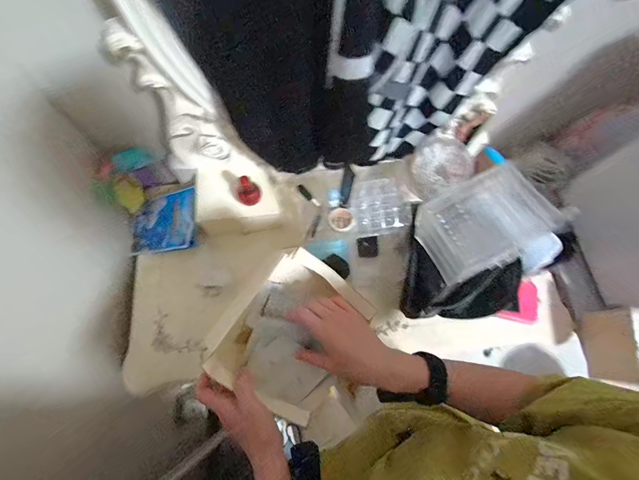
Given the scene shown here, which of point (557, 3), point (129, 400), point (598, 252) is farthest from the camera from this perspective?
point (598, 252)

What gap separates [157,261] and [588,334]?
96.1cm

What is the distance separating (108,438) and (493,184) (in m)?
0.853

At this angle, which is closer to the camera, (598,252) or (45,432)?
(45,432)

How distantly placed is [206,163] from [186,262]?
0.216 metres

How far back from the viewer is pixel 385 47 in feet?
1.179

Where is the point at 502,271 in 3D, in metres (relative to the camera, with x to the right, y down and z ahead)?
(0.340, 0.059, 0.586)

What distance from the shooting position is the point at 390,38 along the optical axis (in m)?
0.350

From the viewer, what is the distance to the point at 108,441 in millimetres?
547

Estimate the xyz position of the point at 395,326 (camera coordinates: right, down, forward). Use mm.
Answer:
(165, 187, 683)

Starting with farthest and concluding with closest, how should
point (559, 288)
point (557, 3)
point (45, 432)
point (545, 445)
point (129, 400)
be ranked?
1. point (559, 288)
2. point (129, 400)
3. point (45, 432)
4. point (557, 3)
5. point (545, 445)

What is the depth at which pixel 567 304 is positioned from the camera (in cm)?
71.5

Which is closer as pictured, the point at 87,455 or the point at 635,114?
the point at 87,455

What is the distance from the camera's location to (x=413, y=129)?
589 mm

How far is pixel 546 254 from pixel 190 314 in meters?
0.749

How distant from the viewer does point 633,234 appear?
2.403ft

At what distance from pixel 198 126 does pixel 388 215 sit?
0.399 m

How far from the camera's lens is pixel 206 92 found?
0.482 metres

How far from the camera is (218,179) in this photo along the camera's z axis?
680mm

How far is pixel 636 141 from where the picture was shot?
0.676 meters

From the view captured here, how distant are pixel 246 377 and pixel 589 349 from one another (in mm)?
770

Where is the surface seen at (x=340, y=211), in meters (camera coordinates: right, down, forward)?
(0.042, -0.056, 0.621)

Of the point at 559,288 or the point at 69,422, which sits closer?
the point at 69,422
